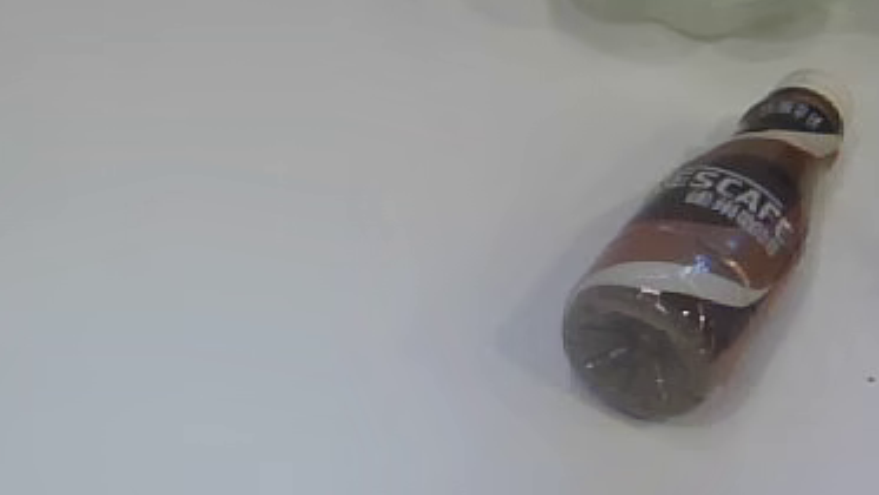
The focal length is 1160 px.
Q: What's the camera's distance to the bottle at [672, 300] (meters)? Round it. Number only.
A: 0.36
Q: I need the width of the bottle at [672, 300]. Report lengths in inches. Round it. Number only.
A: 2
